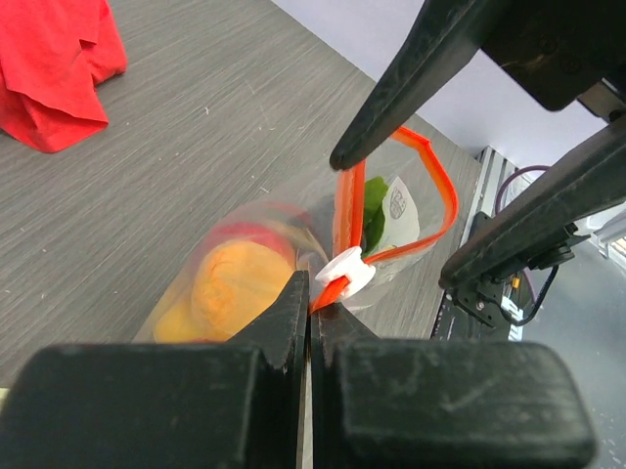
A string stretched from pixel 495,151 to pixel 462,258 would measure 29.6 inches.
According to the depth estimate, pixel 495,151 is 30.4 inches from the camera.
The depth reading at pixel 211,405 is 1.2 inches.
